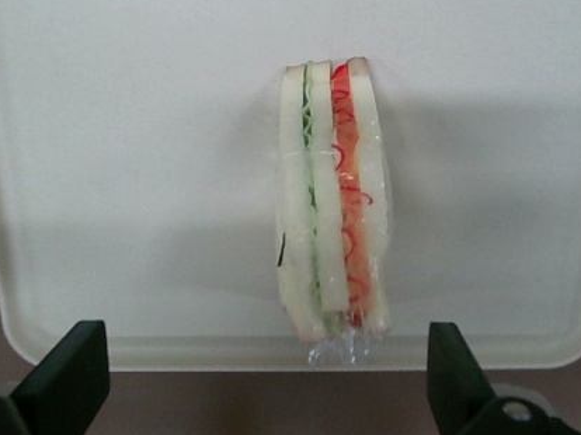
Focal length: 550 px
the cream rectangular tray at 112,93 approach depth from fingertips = 16 centimeters
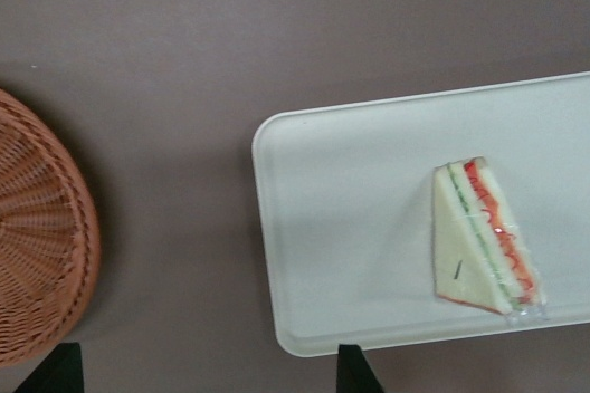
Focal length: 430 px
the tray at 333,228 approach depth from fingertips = 28 centimeters
